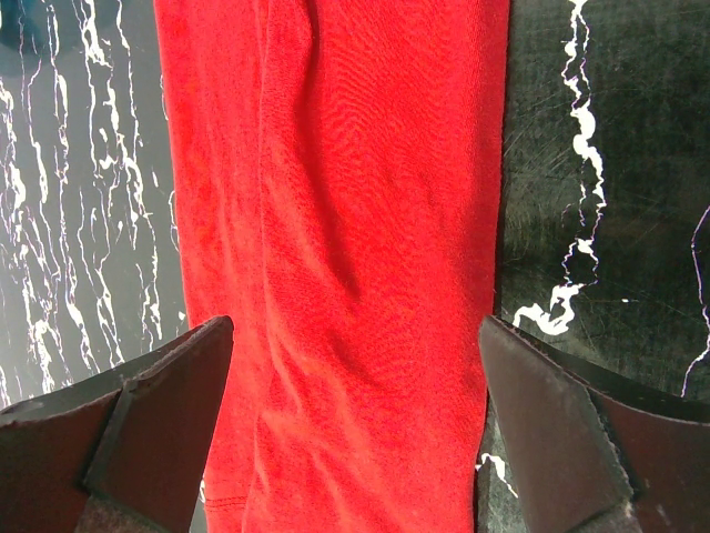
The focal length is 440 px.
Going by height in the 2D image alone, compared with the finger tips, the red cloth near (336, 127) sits higher.
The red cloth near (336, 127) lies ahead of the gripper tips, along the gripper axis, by 0.099 meters.
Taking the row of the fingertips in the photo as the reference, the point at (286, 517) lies below it.
